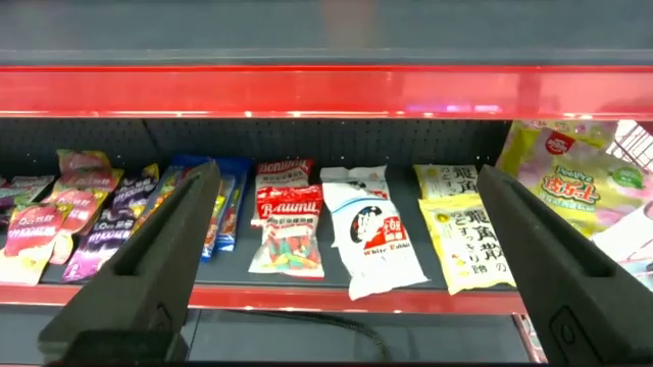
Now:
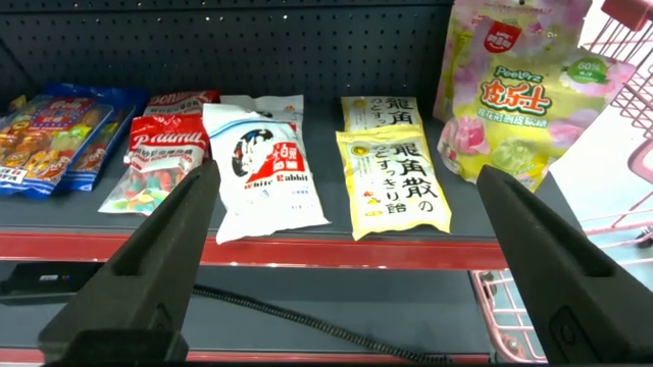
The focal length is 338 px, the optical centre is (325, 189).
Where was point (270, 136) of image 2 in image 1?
[380, 212]
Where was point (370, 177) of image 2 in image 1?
[454, 242]
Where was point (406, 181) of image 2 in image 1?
[483, 246]
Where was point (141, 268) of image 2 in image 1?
on the gripper
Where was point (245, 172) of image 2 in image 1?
[360, 240]
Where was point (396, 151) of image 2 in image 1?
[470, 218]
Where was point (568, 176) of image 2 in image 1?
hidden
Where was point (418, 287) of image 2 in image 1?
hidden
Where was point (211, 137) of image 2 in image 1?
[334, 211]
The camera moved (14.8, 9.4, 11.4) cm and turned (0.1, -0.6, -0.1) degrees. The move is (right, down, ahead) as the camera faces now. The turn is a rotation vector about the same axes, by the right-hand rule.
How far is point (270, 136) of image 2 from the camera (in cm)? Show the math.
Same point in image 1: (380, 212)
Lens distortion: small
Corrected for the turn = (380, 212) rotated by (-0.1, 0.6, 0.1) degrees = (384, 213)
Parallax in x = 384 - 270 = 114 px
Pixels from centre = 384 - 325 = 59 px
Depth = (focal length · move right - pixels from centre · move ahead) / parallax = (338 · 14.8 - 59 · 11.4) / 114 = (5002.4 - 672.6) / 114 = 4329.8 / 114 = 38.0 cm
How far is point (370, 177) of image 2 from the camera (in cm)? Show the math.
Same point in image 1: (454, 242)
Lens distortion: small
Corrected for the turn = (454, 242) rotated by (-0.1, 0.6, 0.1) degrees = (458, 243)
Parallax in x = 458 - 370 = 88 px
Pixels from centre = 458 - 325 = 133 px
Depth = (focal length · move right - pixels from centre · move ahead) / parallax = (338 · 14.8 - 133 · 11.4) / 88 = (5002.4 - 1516.2) / 88 = 3486.2 / 88 = 39.6 cm
